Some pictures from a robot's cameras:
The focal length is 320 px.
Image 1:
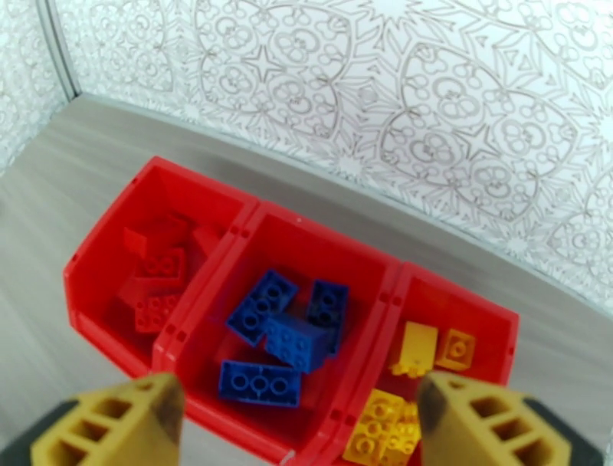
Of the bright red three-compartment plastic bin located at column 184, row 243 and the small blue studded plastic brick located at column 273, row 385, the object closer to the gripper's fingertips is the small blue studded plastic brick.
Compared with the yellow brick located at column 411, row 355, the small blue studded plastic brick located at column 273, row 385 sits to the left in the photo.
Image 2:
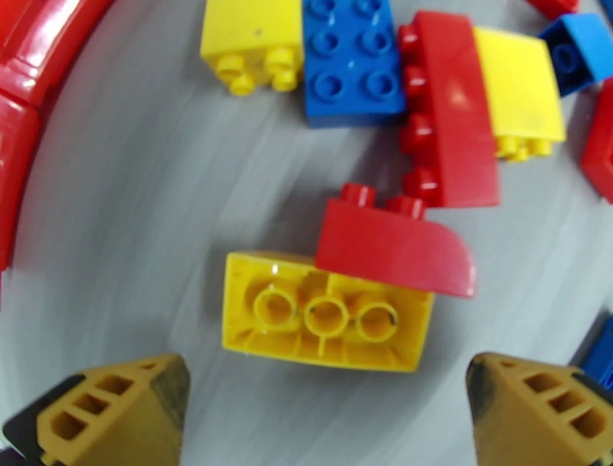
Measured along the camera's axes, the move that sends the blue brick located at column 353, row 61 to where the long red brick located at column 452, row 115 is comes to 27 mm to the right, 21 mm down and 11 mm back.
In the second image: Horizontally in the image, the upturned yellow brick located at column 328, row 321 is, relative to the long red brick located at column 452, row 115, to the left.
